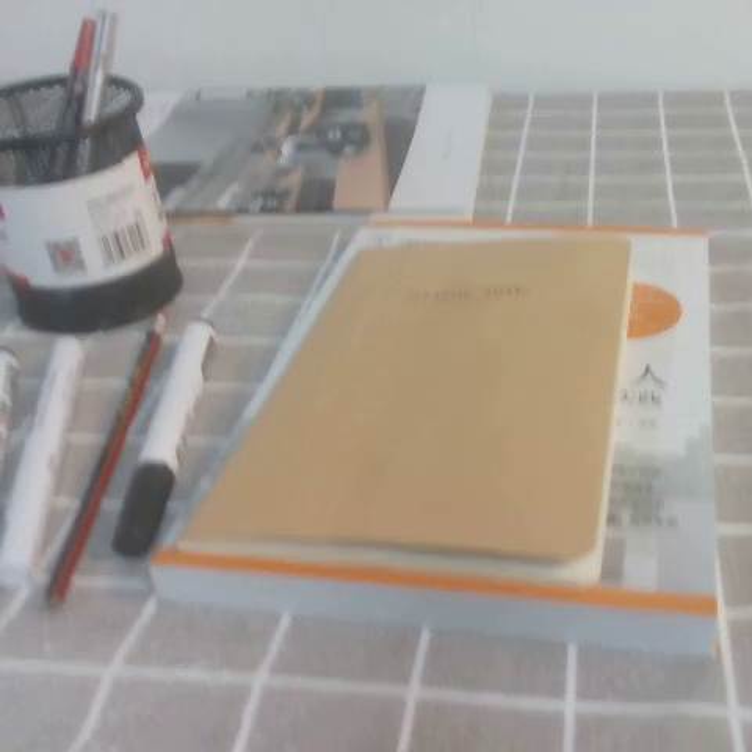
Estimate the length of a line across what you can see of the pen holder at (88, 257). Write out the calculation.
Actual size ≈ 13.3 cm
Edges: (50, 77), (104, 328)
Apparent size = √((104 - 50)² + (328 - 77)²) = 257 px
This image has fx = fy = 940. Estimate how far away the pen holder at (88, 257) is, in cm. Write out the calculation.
Distance = focal length × actual size / apparent size = 940 × 13.3 / 257 = 48.6 cm
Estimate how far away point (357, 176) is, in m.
0.604
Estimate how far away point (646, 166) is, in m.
0.606
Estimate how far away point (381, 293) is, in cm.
43.3
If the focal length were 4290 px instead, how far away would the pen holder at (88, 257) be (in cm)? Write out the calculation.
Distance = focal length × actual size / apparent size = 4290 × 13.3 / 257 = 222.0 cm
